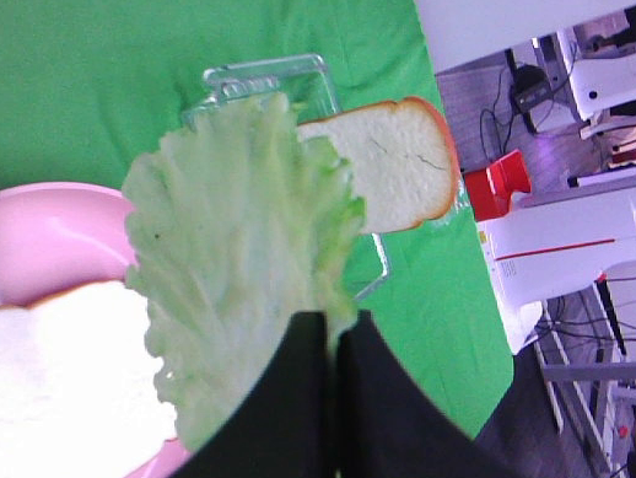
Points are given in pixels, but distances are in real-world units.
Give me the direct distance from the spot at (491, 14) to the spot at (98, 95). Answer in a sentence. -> The vector from the spot at (491, 14) to the spot at (98, 95) has a length of 615 mm.
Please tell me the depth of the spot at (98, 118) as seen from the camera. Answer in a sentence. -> In this image, the depth of the spot at (98, 118) is roughly 367 mm.
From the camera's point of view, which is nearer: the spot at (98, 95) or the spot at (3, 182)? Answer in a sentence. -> Of the spot at (98, 95) and the spot at (3, 182), the lower depth value goes to the spot at (3, 182).
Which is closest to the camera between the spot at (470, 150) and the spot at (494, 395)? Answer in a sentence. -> Out of the spot at (470, 150) and the spot at (494, 395), closest to the camera is the spot at (494, 395).
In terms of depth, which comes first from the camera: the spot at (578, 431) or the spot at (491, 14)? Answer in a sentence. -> When the spot at (578, 431) and the spot at (491, 14) are compared by distance to the camera, the closer is the spot at (491, 14).
